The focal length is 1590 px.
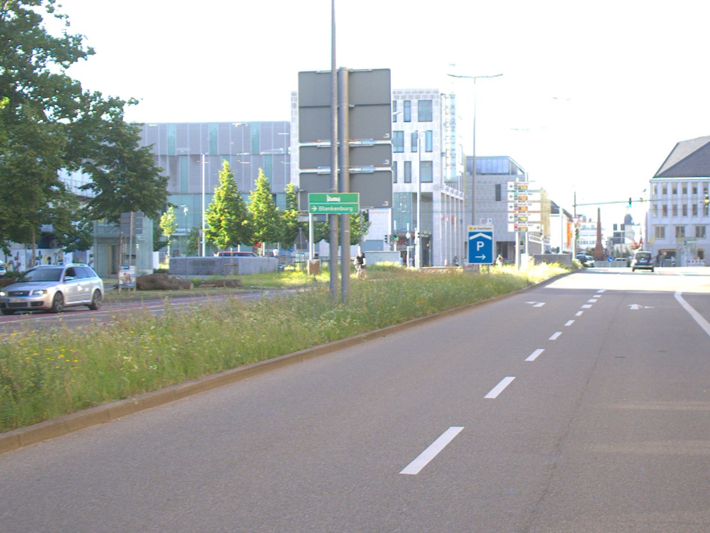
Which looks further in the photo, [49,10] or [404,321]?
[49,10]

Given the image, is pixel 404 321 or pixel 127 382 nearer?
pixel 127 382

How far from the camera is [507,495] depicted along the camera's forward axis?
10.0 m

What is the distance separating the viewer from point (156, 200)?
67921mm

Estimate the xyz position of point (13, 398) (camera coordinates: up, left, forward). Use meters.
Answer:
(-1.03, 2.70, 12.62)

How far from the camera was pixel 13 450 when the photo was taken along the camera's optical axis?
37.5 ft

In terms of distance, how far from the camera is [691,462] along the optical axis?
463 inches

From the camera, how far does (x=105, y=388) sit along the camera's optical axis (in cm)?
1452

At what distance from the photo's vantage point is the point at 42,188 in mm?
59003

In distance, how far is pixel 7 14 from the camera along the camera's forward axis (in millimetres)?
66896

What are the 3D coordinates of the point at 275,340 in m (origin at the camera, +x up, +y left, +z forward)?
(-0.96, 1.05, 20.88)

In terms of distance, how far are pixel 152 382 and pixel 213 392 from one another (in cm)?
104

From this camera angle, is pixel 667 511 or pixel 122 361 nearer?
pixel 667 511

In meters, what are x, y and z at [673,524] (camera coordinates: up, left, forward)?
(-1.46, -1.82, 9.09)

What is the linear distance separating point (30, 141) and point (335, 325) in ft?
116

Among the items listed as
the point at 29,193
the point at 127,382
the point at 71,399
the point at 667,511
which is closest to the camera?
the point at 667,511

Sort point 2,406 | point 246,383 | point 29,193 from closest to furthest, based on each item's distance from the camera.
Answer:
point 2,406, point 246,383, point 29,193

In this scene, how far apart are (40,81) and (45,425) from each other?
5463 centimetres

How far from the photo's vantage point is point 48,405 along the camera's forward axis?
12713mm

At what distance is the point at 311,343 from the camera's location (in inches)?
887

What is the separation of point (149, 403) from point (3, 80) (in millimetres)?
57079

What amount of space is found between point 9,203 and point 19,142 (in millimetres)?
4227

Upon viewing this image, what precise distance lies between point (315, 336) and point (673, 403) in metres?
8.02
